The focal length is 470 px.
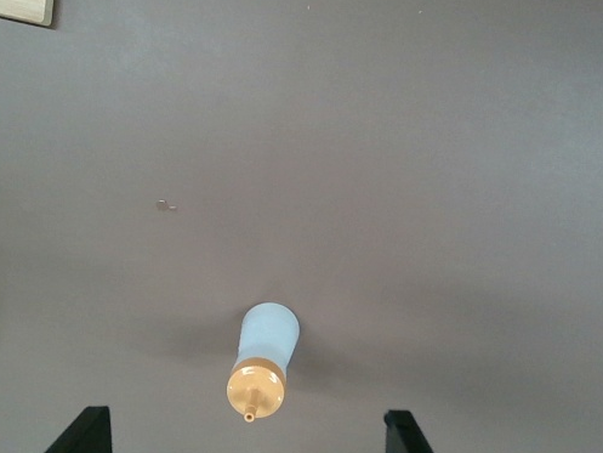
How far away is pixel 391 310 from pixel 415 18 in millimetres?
329

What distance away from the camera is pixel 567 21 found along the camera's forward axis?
51.4 cm

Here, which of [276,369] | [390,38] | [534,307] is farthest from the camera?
[534,307]

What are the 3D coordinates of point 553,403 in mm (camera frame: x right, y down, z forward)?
(316, 222, 586)

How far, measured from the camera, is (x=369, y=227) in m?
0.555

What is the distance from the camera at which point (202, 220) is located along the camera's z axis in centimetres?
55.8

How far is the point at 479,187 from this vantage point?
545 millimetres

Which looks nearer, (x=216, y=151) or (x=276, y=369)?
(x=276, y=369)

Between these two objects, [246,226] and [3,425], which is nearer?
[246,226]

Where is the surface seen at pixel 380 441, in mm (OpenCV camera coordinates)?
(102, 280, 601)

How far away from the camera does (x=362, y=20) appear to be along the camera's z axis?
0.518 meters

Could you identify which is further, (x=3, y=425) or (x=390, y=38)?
(x=3, y=425)

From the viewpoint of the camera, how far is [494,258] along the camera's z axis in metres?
0.558

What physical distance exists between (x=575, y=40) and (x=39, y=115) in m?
0.603

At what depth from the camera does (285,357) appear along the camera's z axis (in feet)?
1.543

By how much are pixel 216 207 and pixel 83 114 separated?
7.39 inches

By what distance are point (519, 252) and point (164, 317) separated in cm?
43.6

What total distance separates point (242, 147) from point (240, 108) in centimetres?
4.3

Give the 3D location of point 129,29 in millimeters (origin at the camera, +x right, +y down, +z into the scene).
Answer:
(-193, -219, 524)

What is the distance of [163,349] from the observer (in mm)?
587

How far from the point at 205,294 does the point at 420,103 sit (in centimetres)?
33.5

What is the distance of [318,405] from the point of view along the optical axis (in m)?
0.595

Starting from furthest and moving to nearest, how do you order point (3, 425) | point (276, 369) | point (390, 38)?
point (3, 425)
point (390, 38)
point (276, 369)
